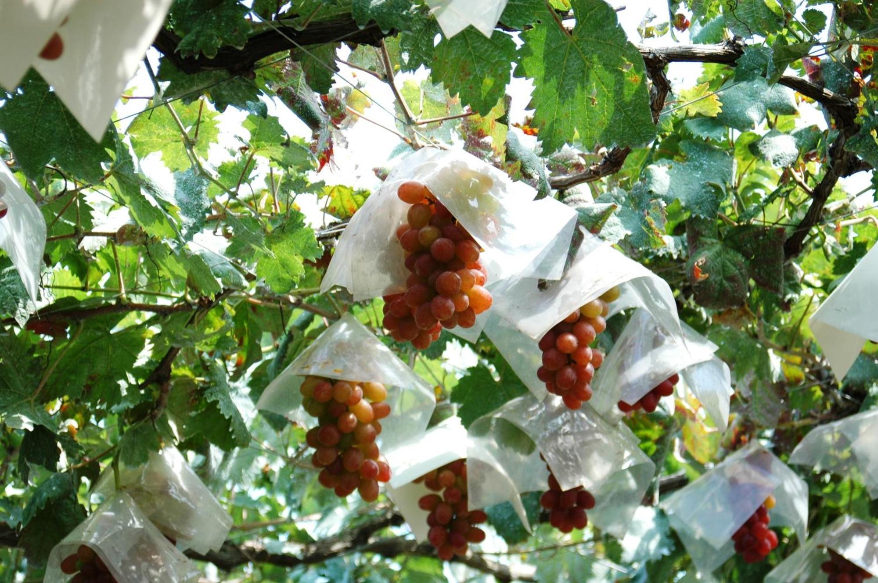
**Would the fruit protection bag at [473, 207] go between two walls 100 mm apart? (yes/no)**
No

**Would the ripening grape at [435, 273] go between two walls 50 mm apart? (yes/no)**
No

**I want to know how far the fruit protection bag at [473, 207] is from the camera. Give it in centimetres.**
151.5 cm

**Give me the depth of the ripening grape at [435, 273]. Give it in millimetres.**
1497 mm

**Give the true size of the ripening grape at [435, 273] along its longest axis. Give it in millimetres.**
167 mm

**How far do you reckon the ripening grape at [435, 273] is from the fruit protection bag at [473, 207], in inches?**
3.3 in

